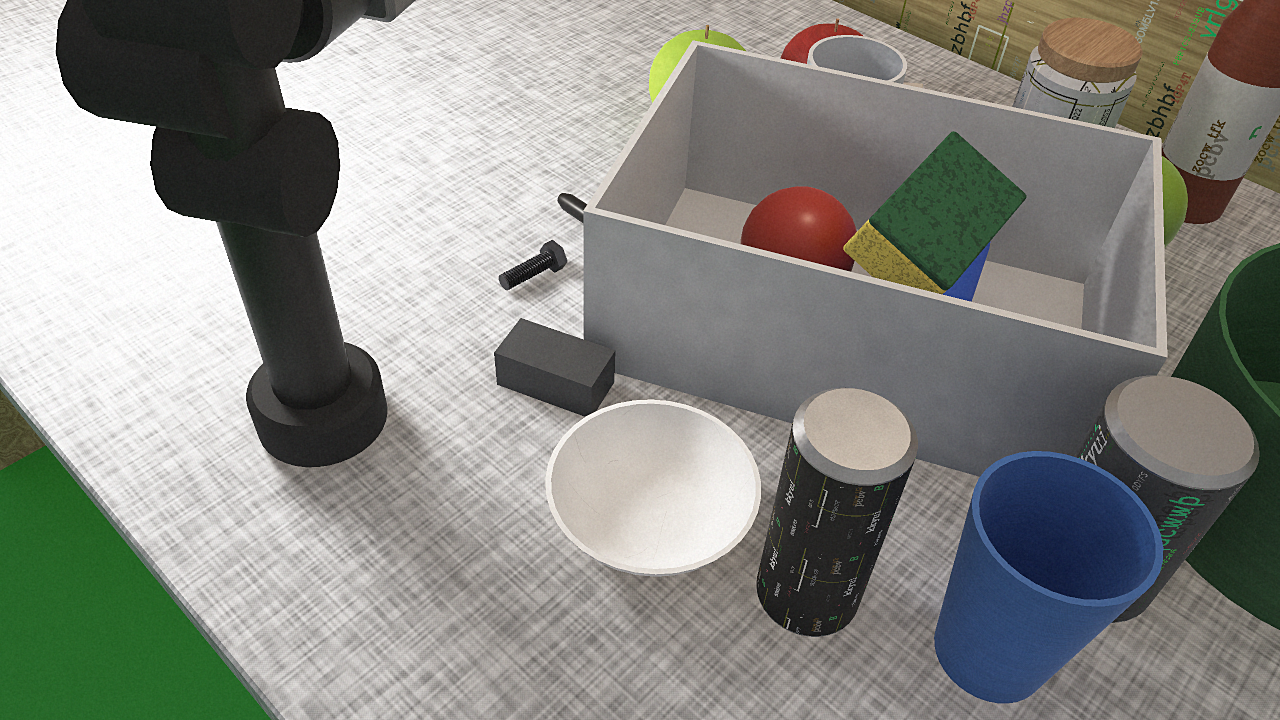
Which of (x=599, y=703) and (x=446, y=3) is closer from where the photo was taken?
(x=599, y=703)

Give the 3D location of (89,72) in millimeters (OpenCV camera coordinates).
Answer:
(-218, -114, 396)

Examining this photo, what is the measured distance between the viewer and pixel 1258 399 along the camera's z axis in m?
0.472

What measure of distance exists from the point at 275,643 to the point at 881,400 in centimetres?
31.2

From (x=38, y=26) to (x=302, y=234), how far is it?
62.2 cm

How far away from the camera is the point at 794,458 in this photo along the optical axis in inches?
16.72

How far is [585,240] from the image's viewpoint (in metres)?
0.554

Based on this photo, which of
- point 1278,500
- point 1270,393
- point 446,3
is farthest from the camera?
point 446,3

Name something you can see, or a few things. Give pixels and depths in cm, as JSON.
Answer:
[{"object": "block", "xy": [555, 367], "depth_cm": 58.4}, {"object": "can", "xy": [833, 508], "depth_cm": 42.1}]

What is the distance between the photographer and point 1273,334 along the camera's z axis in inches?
23.83

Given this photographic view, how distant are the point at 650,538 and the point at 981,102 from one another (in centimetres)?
34.7

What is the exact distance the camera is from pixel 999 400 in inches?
20.95

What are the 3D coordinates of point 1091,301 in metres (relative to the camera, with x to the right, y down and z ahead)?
(0.295, -0.038, 0.654)

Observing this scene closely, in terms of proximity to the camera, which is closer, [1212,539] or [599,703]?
[599,703]

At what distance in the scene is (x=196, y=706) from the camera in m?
1.124

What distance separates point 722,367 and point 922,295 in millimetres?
131

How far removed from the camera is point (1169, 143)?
73.7cm

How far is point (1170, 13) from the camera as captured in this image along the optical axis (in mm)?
949
